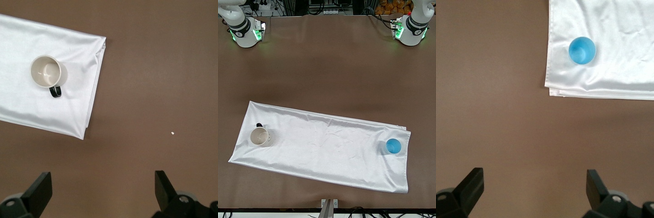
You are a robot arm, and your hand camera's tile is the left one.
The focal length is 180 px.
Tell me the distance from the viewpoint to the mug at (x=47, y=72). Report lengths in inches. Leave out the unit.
23.8
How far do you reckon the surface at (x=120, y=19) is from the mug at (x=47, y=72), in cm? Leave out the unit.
30.4
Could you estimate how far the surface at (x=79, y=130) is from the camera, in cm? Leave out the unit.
60.3
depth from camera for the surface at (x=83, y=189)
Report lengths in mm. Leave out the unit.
634
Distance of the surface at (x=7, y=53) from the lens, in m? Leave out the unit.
0.608
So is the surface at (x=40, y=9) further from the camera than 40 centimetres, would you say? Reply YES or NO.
YES.
